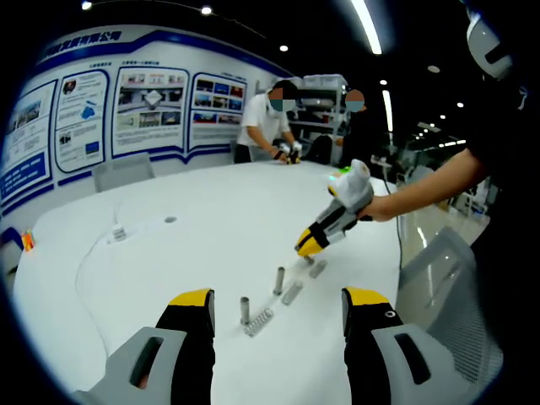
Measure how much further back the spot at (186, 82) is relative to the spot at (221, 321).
140 cm
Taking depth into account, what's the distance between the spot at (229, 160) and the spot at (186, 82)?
140 cm
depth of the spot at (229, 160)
268 cm
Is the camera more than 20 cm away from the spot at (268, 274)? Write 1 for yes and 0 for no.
1
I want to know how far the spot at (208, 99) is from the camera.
199 cm
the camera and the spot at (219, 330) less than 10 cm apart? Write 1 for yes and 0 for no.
0
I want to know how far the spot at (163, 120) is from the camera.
162 cm
